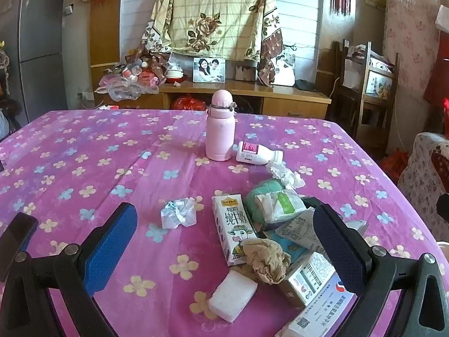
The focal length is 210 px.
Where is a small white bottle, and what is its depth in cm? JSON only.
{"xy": [255, 154], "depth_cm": 48.3}
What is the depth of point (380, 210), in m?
0.357
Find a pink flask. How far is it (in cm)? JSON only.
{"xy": [221, 121], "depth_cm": 47.0}
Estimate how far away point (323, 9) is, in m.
1.378
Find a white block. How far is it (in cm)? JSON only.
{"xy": [236, 290], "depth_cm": 20.6}
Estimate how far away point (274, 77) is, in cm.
160.3
